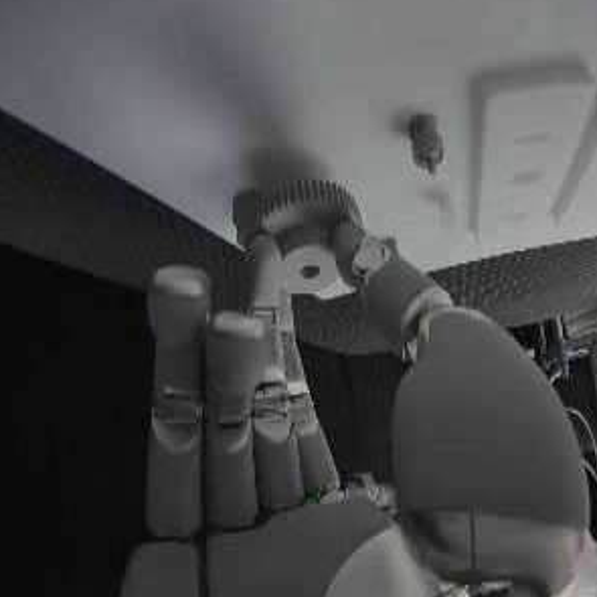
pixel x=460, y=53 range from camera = 7.4 centimetres.
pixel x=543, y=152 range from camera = 9.7 centimetres.
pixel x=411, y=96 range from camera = 9.4 centimetres.
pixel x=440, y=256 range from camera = 21.6 centimetres.
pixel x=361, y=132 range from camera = 11.4 centimetres.
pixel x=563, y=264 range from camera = 21.4 centimetres.
